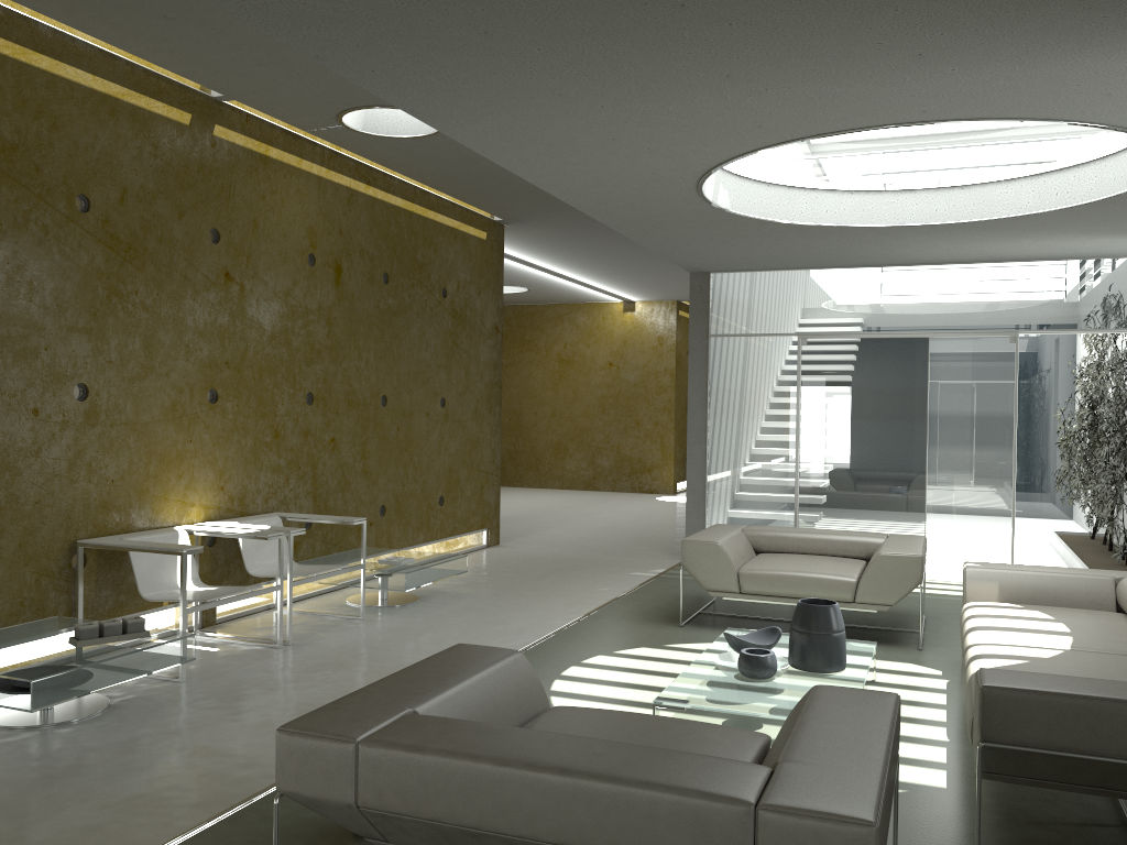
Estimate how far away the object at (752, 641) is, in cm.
482.1
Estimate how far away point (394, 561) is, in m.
6.864
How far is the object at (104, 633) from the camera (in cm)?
450.3
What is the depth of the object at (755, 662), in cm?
442.9
